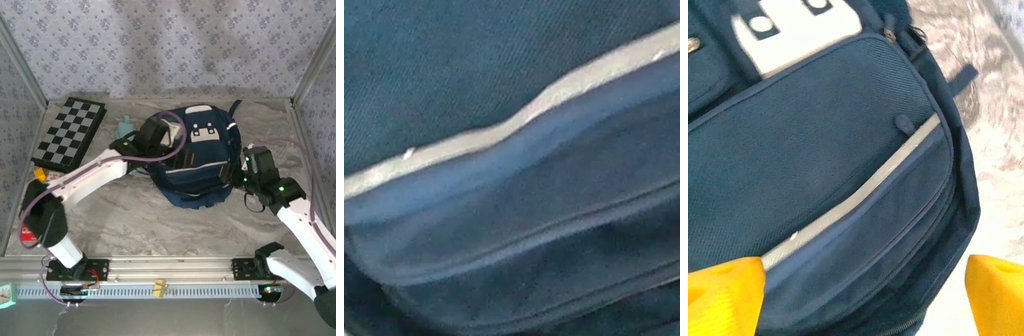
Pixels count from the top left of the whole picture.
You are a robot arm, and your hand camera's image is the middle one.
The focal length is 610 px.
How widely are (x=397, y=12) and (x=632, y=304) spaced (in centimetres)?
17.9

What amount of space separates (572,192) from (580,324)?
0.165 feet

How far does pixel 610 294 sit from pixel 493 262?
0.050 m

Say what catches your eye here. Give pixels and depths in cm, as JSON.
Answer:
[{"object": "bag", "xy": [581, 65], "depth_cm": 23.0}]

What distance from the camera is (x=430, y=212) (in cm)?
26.9

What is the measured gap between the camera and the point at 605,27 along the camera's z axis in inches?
8.93

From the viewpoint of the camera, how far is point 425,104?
284 mm

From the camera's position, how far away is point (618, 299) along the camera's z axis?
21.4cm

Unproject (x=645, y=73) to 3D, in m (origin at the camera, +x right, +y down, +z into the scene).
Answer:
(0.044, -0.032, 0.197)

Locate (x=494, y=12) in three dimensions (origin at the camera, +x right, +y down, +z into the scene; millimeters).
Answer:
(-7, -66, 263)

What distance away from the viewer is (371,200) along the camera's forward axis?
0.959 feet

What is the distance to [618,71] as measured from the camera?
0.203 metres

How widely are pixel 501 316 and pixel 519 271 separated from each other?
21mm

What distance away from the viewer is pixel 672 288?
202mm

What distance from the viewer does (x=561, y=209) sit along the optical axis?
0.220 metres

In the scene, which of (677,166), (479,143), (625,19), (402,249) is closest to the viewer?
(677,166)

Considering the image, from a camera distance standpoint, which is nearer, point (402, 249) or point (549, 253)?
point (549, 253)

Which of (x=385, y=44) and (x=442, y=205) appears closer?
(x=442, y=205)
